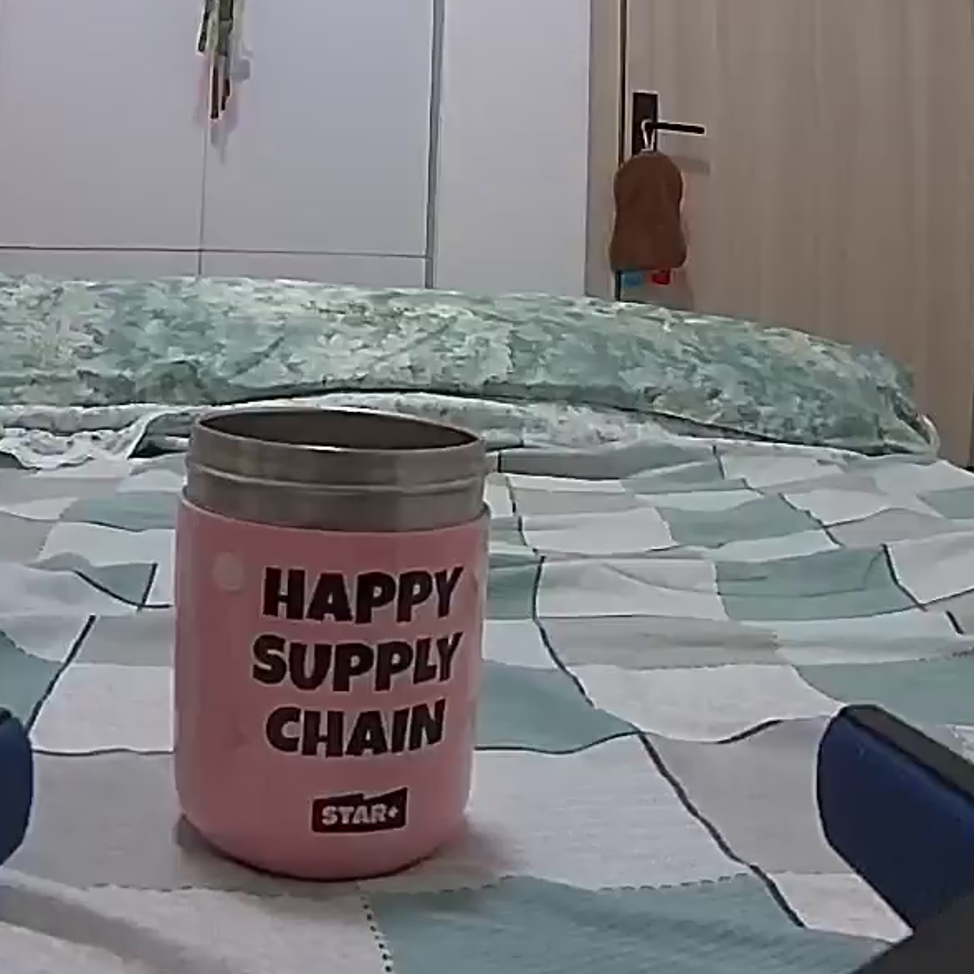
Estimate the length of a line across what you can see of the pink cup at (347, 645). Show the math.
True size ≈ 7.5 cm
Endpoints: (173, 641), (481, 649)
Size in pixels = √((481 - 173)² + (649 - 641)²) = 308 px
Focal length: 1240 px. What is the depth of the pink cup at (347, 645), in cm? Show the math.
Depth = focal length × true size / size in pixels = 1240 × 7.5 / 308 = 30.2 cm
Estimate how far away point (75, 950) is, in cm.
23.0
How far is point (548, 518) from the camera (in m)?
0.837
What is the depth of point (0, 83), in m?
2.225
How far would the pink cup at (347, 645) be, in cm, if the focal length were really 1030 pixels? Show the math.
Depth = focal length × true size / size in pixels = 1030 × 7.5 / 308 = 25.1 cm
